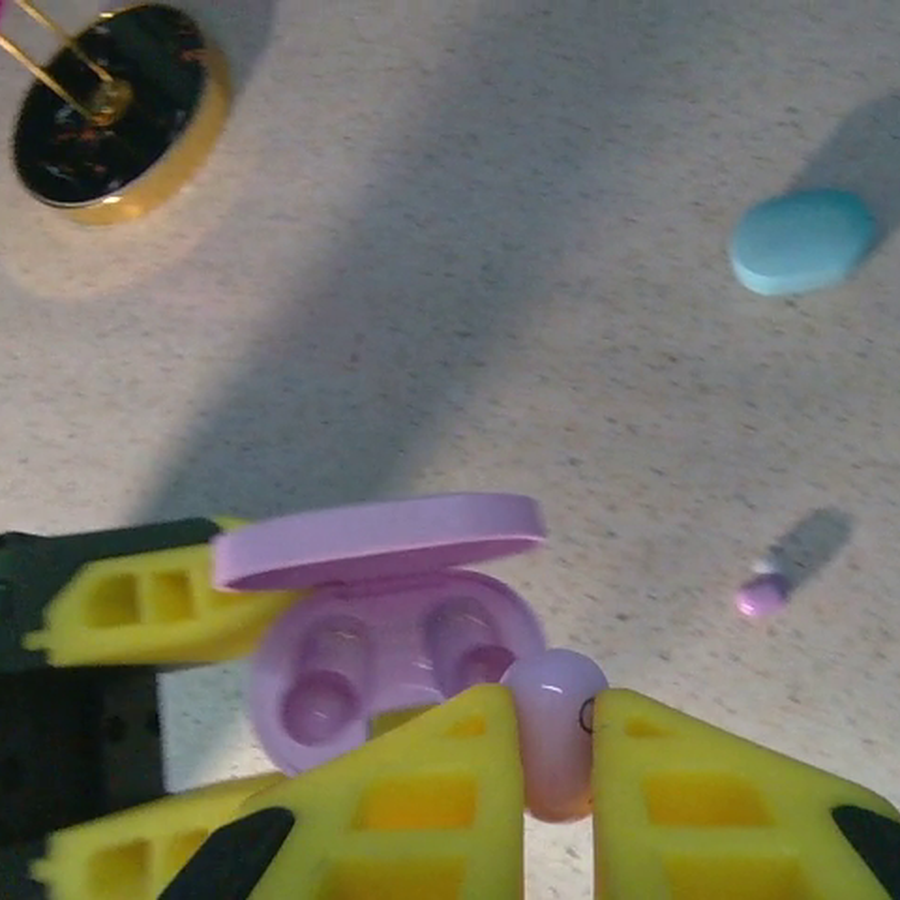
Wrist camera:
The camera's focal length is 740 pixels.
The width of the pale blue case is 43mm.
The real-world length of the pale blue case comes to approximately 63mm.
